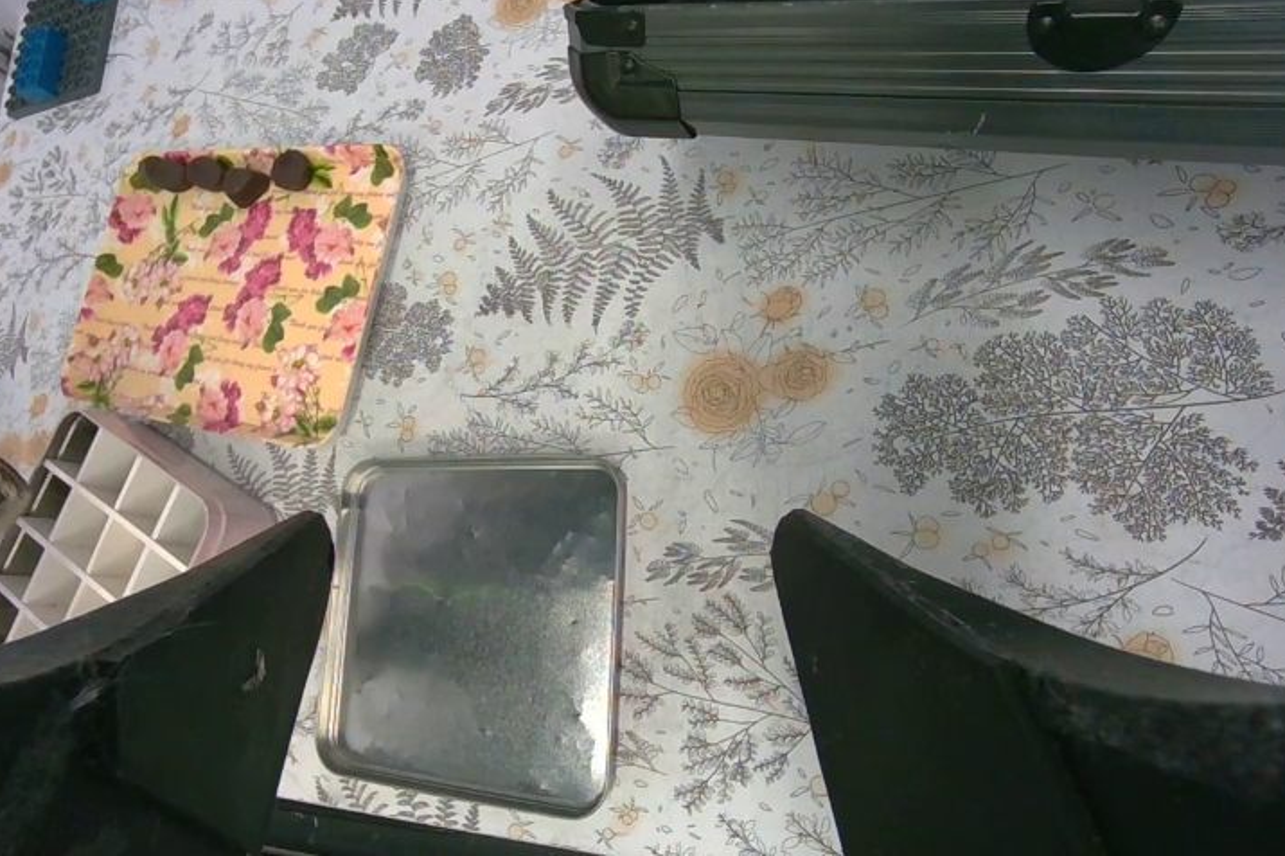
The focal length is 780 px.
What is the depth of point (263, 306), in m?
0.557
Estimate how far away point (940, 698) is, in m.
0.084
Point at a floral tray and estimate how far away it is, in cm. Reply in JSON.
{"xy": [221, 324], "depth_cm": 57.2}
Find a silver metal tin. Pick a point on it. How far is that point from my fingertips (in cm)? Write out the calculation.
Where the fingertips would meet: pixel (551, 529), depth: about 14.9 cm
Silver metal tin: pixel (477, 596), depth: about 44.5 cm
Forward = object depth - fingertip depth = 44.5 - 14.9 = 29.6 cm
Right of the fingertips: about -4.4 cm
Down from the fingertips: about 7.5 cm
Total distance = sqrt(forward^2 + right^2 + down^2) = sqrt(29.6^2 + (-4.4)^2 + 7.5^2) = 30.9 cm
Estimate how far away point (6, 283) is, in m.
0.712
